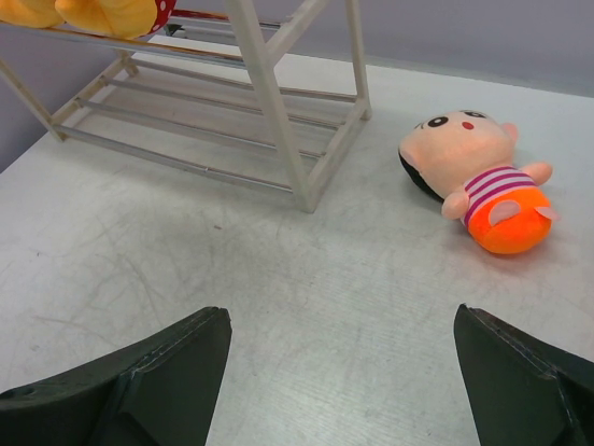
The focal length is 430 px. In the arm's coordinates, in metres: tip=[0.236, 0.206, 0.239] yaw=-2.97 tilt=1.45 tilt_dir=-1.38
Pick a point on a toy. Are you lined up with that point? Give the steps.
Toy: at (457, 155)
Going straight down, the gripper lands at: (385, 440)
Error right in the image ≈ 0.089 m
Error up in the image ≈ 0.242 m
Image right, in the arm's axes = (cos(yaw), sin(yaw)) = (cos(-2.97), sin(-2.97)) = (-0.985, -0.171)
Image up, in the arm's axes = (-sin(yaw), cos(yaw)) = (0.171, -0.985)
Move = error right × image right + error up × image up = 0.089 × (-0.985, -0.171) + 0.242 × (0.171, -0.985) = (-0.046, -0.254) m
Goal = tip + move = (0.236, 0.206) + (-0.046, -0.254) = (0.190, -0.048) m
Distance to move = √((-0.046)² + (-0.254)²) = 0.258 m
Lined up (within 0.02 m)? 0.258 ≥ 0.02, so no
